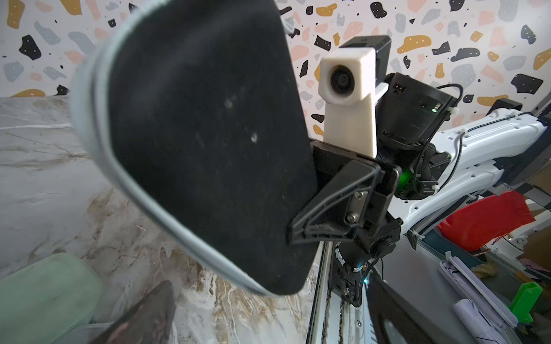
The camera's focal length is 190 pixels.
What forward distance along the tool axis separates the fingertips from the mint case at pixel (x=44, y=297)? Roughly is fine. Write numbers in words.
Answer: Five centimetres.
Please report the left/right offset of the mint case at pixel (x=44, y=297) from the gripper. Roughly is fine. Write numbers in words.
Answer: Twenty-two centimetres to the left.
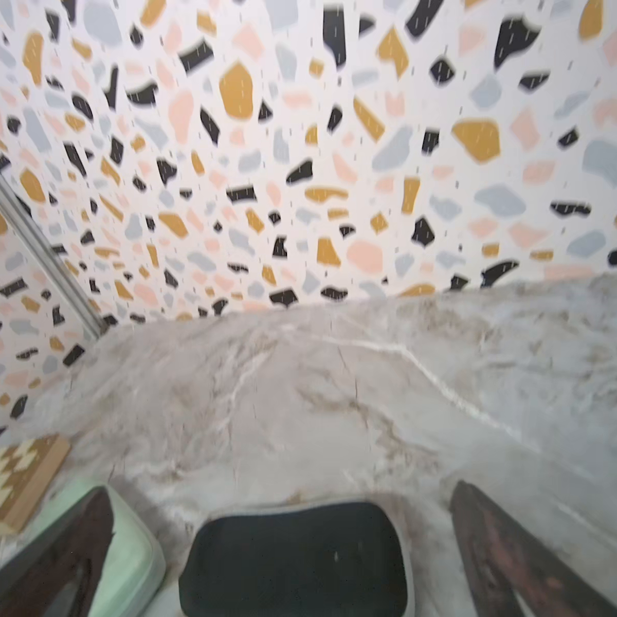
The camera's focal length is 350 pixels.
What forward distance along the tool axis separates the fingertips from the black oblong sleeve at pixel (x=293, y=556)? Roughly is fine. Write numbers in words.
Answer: Ten centimetres.
